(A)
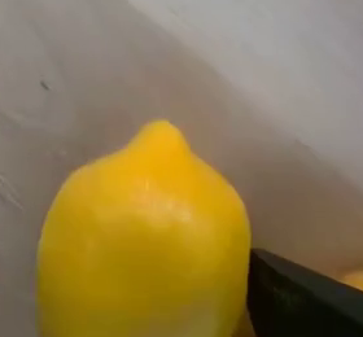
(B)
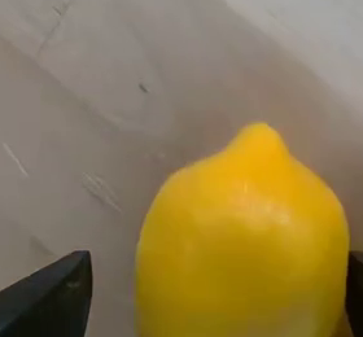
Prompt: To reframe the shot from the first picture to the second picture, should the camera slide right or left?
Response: Left

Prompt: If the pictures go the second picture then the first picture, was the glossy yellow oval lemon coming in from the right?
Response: Yes

